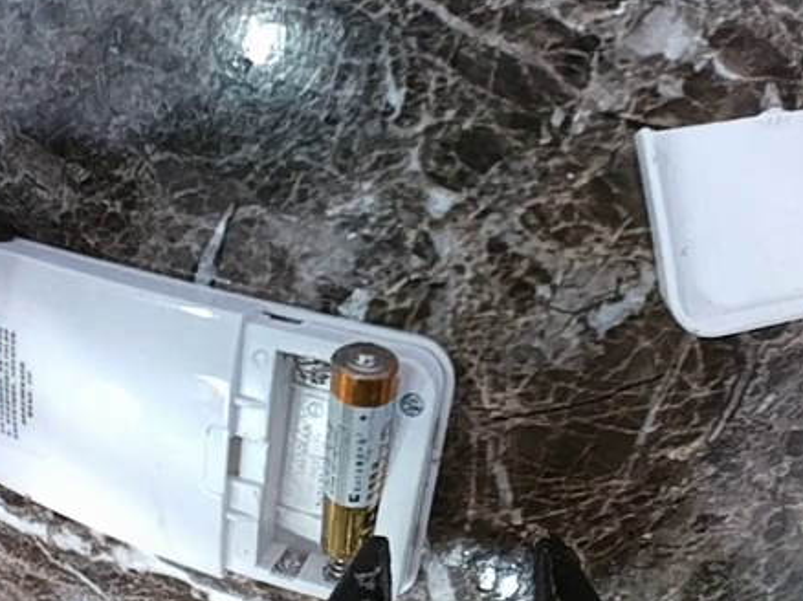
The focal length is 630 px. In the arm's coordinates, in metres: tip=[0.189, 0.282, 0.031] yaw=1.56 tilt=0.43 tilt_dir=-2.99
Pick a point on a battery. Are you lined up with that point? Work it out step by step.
Battery: pixel (363, 369)
Where the gripper would land: (470, 509)
Offset right in the picture ≈ -0.014 m
Offset up in the picture ≈ 0.033 m
Picture right, in the arm's axes = (cos(yaw), sin(yaw)) = (cos(1.56), sin(1.56)) = (0.011, 1.000)
Picture up, in the arm's axes = (-sin(yaw), cos(yaw)) = (-1.000, 0.011)
Move = offset right * picture right + offset up * picture up = -0.014 * (0.011, 1.000) + 0.033 * (-1.000, 0.011) = (-0.033, -0.014) m
New position = tip + move = (0.189, 0.282) + (-0.033, -0.014) = (0.156, 0.268) m
Distance to move = sqrt((-0.033)^2 + (-0.014)^2) = 0.036 m
Lined up (within 0.02 m)? 0.036 >= 0.02, so no
